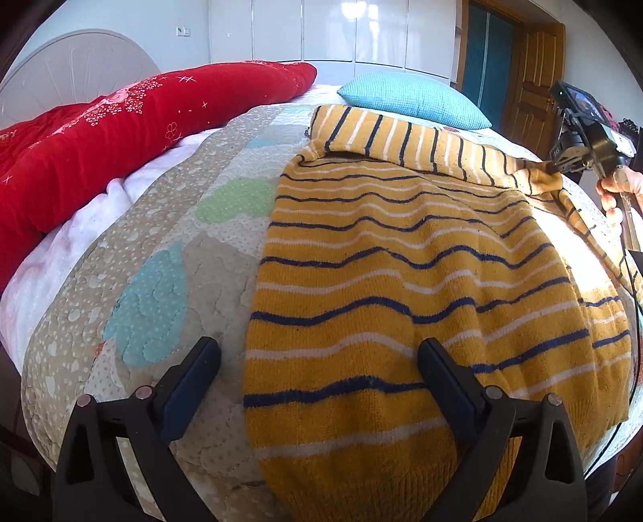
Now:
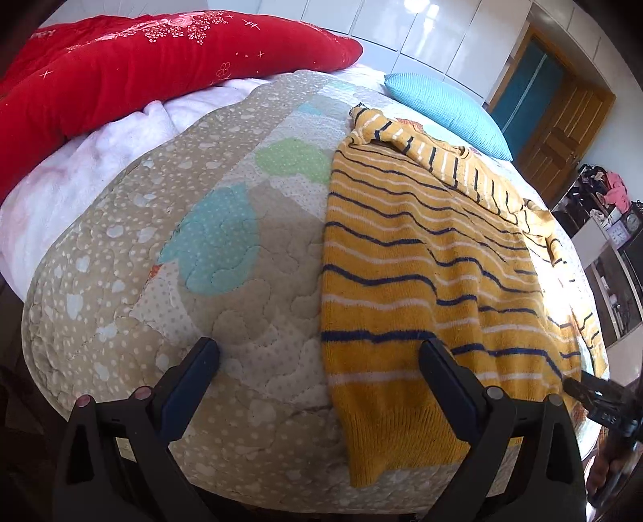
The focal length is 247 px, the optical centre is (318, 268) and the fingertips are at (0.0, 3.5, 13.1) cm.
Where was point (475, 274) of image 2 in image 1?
[465, 267]
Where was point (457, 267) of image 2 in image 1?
[440, 266]
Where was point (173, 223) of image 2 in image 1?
[114, 299]
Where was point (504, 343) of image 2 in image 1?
[527, 342]
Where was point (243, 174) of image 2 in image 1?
[181, 232]
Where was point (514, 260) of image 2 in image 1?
[518, 227]
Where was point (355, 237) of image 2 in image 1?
[295, 268]
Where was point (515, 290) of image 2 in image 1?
[528, 262]
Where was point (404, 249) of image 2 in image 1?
[360, 265]
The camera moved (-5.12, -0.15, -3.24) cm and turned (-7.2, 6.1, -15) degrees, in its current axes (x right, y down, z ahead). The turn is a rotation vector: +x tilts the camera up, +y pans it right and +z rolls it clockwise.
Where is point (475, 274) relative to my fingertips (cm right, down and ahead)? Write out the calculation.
Same point in image 1: (465, 267)
Lens distortion: too large to triangulate
Estimated depth ≈ 16.9 cm
Right of the camera ≈ 12.6 cm
Down from the camera ≈ 0.5 cm
From the fingertips = (right, down, depth) - fingertips = (12.6, 0.5, 16.9) - (0.0, 3.5, 13.1) = (12.6, -3.0, 3.8) cm
Is that point where the fingertips would close? no
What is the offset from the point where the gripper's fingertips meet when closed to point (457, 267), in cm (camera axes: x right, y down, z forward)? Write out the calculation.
Same point in image 1: (440, 266)
Lens distortion: too large to triangulate
Estimated depth ≈ 17.5 cm
Right of the camera ≈ 11.1 cm
Down from the camera ≈ -0.1 cm
From the fingertips = (right, down, depth) - fingertips = (11.1, -0.1, 17.5) - (0.0, 3.5, 13.1) = (11.1, -3.6, 4.4) cm
Is that point where the fingertips would close? no
